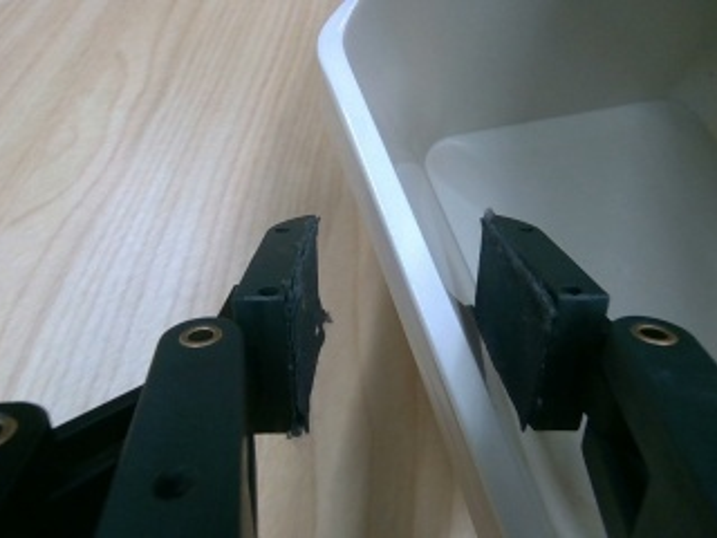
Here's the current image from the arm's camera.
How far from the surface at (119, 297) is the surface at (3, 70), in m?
0.104
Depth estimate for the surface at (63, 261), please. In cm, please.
15.2
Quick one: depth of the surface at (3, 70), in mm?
180
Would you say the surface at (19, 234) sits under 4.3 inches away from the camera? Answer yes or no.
no
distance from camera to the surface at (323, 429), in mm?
138
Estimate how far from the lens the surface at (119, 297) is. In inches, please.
5.8
